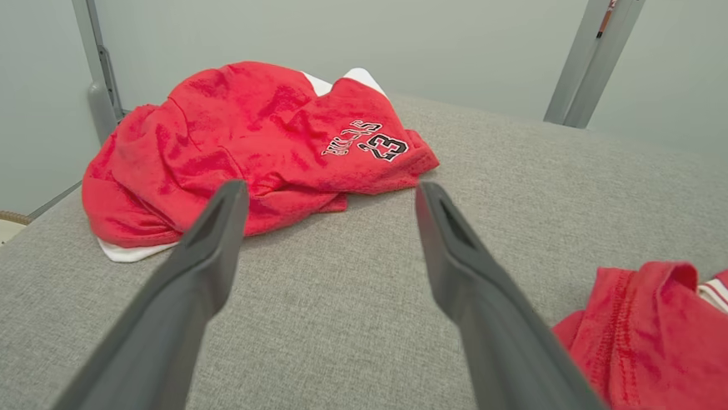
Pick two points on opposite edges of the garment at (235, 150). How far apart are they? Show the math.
Real size ≈ 24.1 cm
Endpoints: (82, 189), (393, 111)
Size in pixels = √((393 - 82)² + (189 - 111)²) = 321 px
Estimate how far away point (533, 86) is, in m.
0.703
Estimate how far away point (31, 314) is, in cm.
22.2
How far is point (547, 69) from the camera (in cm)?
68.3
